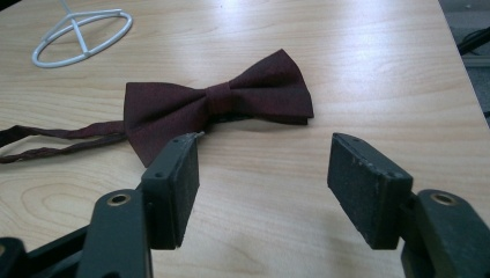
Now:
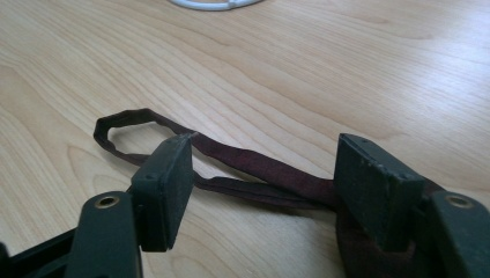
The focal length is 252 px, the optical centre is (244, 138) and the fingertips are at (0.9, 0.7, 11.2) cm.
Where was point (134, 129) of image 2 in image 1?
[15, 146]
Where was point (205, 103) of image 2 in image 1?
[69, 114]
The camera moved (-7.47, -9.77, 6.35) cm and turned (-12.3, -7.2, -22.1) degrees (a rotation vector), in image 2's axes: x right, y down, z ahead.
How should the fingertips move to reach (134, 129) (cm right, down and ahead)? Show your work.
In image 1: (15, 146)
Lens distortion: small
With the camera's turn undone = (15, 146) rotated by (12.3, 7.2, 22.1) degrees = (80, 17)
Disparity in y = 17 - 129 = -112 px
Pixels from centre = 17 - 138 = -121 px
Depth = (focal length · move down - pixels from centre · move ahead) / disparity = (252 · (-9.77) - (-121) · 6.35) / (-112) = (-2462.04 - (-768.35)) / (-112) = -1693.69 / (-112) = 15.1 cm
Right of the camera = (x - centre x) · depth / focal length = (134 - 244) · 15.1 / 252 = -6.6 cm
Down from the camera = (y - centre y) · depth / focal length = (129 - 138) · 15.1 / 252 = -0.5 cm
Offset = (right, down, depth) - fingertips = (-6.6, -0.5, 15.1) - (0.9, 0.7, 11.2) = (-7.5, -1.2, 3.9) cm
Between the fingers? no
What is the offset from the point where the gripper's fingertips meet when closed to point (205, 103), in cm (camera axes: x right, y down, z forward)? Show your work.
In image 1: (69, 114)
Lens distortion: small
With the camera's turn undone = (69, 114) rotated by (12.3, 7.2, 22.1) degrees = (133, 3)
Disparity in y = 3 - 103 = -100 px
Pixels from centre = 3 - 138 = -135 px
Depth = (focal length · move down - pixels from centre · move ahead) / disparity = (252 · (-9.77) - (-135) · 6.35) / (-100) = (-2462.04 - (-857.25)) / (-100) = -1604.79 / (-100) = 16.0 cm
Right of the camera = (x - centre x) · depth / focal length = (205 - 244) · 16.0 / 252 = -2.5 cm
Down from the camera = (y - centre y) · depth / focal length = (103 - 138) · 16.0 / 252 = -2.2 cm
Offset = (right, down, depth) - fingertips = (-2.5, -2.2, 16.0) - (0.9, 0.7, 11.2) = (-3.4, -2.9, 4.8) cm
Between the fingers? no
